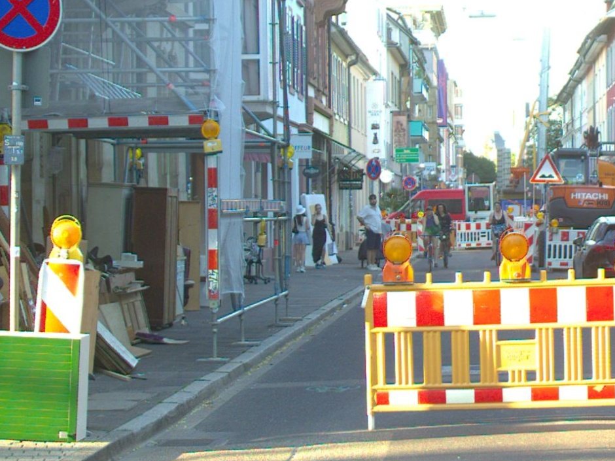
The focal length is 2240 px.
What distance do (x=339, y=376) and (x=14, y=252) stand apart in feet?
11.0

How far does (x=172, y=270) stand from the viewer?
27781 millimetres

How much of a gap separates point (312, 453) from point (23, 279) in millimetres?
4841

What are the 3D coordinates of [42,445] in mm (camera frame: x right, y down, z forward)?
(-1705, 1376, 14536)

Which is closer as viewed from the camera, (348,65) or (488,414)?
(488,414)

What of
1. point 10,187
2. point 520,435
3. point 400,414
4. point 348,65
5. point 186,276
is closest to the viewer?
point 520,435

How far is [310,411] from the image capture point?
17862 millimetres

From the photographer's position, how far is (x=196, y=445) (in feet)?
52.0

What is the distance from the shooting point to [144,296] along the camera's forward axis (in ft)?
81.9

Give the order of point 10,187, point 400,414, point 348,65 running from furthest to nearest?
point 348,65
point 10,187
point 400,414

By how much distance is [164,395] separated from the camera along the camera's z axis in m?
18.3

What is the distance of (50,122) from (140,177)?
9.90m

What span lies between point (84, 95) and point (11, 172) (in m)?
4.70

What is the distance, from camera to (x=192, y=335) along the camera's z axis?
26.7m

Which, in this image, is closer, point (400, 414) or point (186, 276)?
point (400, 414)

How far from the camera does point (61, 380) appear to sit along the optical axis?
1478cm

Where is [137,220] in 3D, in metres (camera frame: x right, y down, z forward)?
(-2.10, -0.13, 27.80)

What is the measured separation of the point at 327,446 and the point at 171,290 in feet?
42.4

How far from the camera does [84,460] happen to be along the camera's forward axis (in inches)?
544

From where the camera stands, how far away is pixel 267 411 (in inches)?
709

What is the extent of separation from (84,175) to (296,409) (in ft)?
33.8

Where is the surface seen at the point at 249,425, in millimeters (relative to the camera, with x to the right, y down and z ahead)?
(-435, 1456, 16898)
